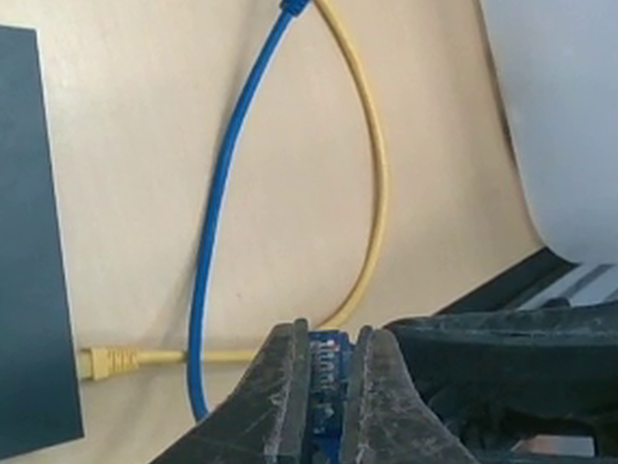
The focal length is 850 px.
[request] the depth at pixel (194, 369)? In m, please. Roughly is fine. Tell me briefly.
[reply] The range from the camera to pixel (194, 369) is 0.39m.
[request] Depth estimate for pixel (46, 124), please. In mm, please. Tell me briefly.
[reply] From where the picture was taken, pixel (46, 124) is about 331mm away.
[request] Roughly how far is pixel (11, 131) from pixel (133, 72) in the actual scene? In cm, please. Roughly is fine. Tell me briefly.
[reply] Between pixel (11, 131) and pixel (133, 72), the distance is 8cm.
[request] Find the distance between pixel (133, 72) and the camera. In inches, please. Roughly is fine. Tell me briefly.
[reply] Looking through the camera, pixel (133, 72) is about 15in away.
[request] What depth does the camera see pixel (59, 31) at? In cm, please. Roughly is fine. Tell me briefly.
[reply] The distance from the camera to pixel (59, 31) is 37cm.
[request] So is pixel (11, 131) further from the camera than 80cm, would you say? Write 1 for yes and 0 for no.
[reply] 0
